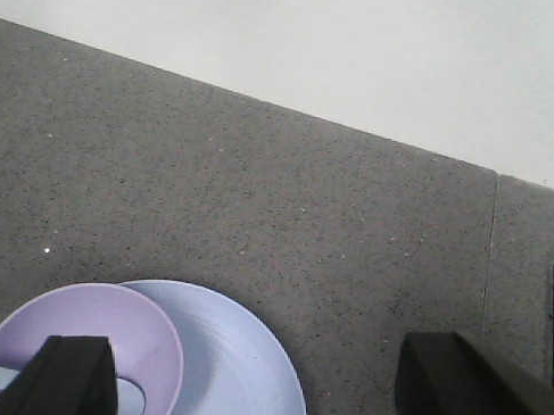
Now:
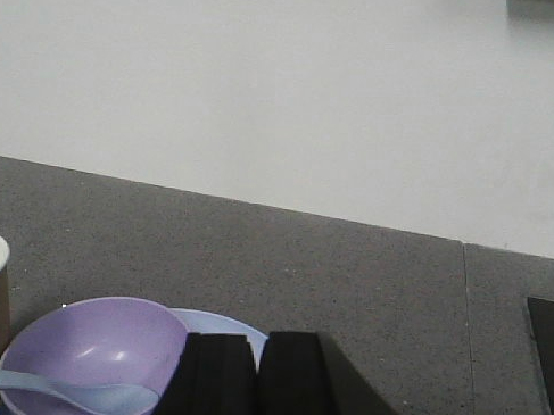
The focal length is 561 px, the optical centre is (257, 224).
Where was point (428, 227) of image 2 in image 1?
[461, 152]
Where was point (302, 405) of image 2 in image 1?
on the gripper
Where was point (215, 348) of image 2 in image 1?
on the gripper
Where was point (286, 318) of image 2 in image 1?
[288, 280]
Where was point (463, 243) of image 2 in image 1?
[497, 175]
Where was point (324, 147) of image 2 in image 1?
[355, 50]
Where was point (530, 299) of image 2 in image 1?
out of view
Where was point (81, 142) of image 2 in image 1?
[61, 5]
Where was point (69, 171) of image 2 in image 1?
[50, 37]
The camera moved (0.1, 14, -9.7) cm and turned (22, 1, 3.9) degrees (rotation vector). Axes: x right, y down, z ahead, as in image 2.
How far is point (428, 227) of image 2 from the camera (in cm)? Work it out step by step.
Same point in image 1: (461, 152)
Lens distortion: small
Without the rotation = (461, 152) rotated by (-22, -1, -3.9) degrees = (456, 357)
Shift in y = 357 − 227 = 130 px
Pixels from centre = 357 − 224 = 133 px
Depth = (focal length × move down − pixels from centre × move ahead) ÷ shift = (561 × 14 − 133 × (-9.7)) ÷ 130 = (7854 − (-1290.1)) ÷ 130 = 9144.1 ÷ 130 = 70.3 cm
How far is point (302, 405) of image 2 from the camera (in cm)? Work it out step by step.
Same point in image 1: it moves with the camera, so can't triangulate
Estimated depth ≈ 9.0 cm
